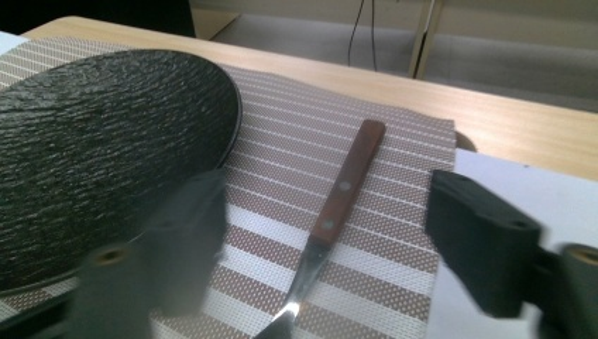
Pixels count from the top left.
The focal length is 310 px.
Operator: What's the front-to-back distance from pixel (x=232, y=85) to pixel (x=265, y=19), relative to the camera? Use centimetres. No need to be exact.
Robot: 121 cm
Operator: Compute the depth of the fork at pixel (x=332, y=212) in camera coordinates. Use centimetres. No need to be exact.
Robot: 16 cm
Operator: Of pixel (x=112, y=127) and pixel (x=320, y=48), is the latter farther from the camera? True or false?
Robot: true
